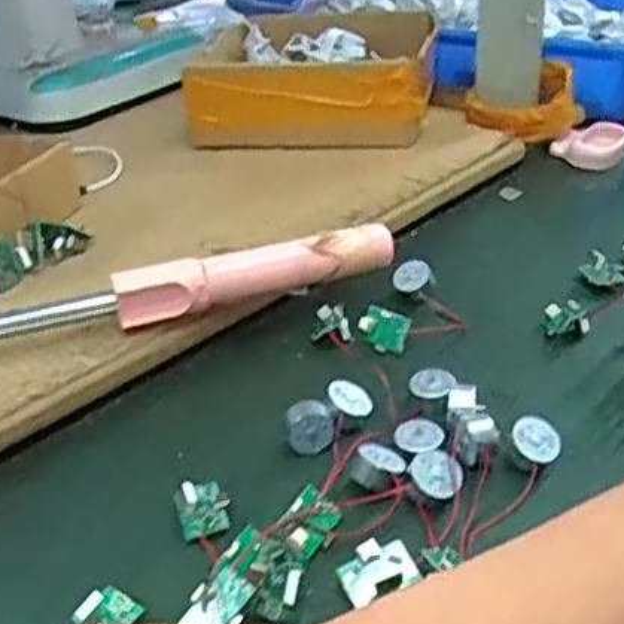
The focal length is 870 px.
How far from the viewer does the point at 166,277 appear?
0.48 m

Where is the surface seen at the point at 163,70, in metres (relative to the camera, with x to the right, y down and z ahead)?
(-0.132, -0.213, 0.785)

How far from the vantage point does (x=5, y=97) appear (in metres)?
0.80

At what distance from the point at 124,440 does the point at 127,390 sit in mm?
34

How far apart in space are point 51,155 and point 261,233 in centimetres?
15.1

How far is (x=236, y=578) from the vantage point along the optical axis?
34.2 cm

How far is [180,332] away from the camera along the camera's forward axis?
1.622 feet

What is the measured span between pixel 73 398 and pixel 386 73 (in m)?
0.35

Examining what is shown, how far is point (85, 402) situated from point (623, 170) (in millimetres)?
449

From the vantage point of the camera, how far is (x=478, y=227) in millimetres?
654

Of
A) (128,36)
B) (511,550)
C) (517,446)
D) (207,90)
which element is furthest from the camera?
(128,36)

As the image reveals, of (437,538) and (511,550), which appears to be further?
(437,538)

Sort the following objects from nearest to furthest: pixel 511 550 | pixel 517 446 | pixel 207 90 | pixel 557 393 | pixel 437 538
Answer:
pixel 511 550
pixel 437 538
pixel 517 446
pixel 557 393
pixel 207 90

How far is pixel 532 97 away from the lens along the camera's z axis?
73.3cm

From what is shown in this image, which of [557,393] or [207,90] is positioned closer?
[557,393]

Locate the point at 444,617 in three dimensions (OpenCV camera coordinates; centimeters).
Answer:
(3.8, 8.7, 24.5)

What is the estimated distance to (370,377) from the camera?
464 millimetres

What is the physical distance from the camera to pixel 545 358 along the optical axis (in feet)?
1.68

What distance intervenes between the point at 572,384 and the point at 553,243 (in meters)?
0.18

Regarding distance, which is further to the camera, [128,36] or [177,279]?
[128,36]

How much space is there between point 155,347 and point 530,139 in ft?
1.27

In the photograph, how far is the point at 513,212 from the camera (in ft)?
2.15

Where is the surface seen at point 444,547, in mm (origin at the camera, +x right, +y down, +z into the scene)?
(56, 99, 364)
